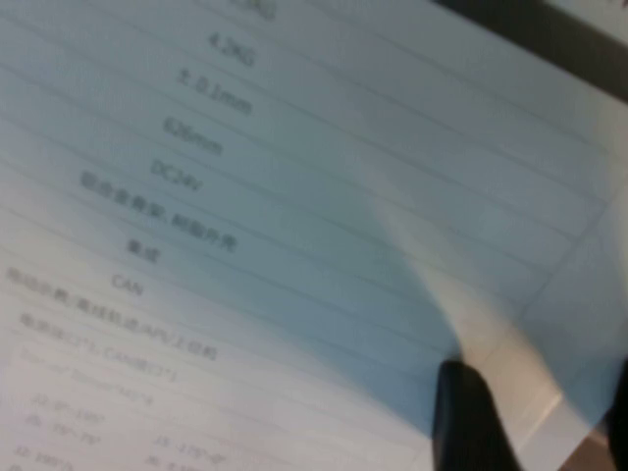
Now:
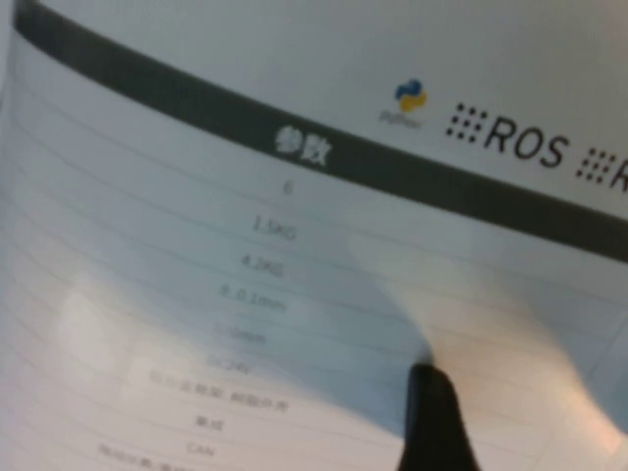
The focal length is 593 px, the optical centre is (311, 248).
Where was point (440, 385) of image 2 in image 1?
on the gripper
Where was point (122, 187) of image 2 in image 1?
out of view
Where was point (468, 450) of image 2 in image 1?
on the gripper
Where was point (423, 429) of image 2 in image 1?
on the gripper
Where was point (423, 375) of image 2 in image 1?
on the gripper
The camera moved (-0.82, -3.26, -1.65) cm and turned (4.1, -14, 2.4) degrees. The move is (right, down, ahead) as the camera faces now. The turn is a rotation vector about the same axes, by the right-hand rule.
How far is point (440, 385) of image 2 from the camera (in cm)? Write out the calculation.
In image 1: it moves with the camera, so can't triangulate
Estimated depth ≈ 10.5 cm
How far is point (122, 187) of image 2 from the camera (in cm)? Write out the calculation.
In image 1: out of view, so can't triangulate
Estimated depth ≈ 11.3 cm
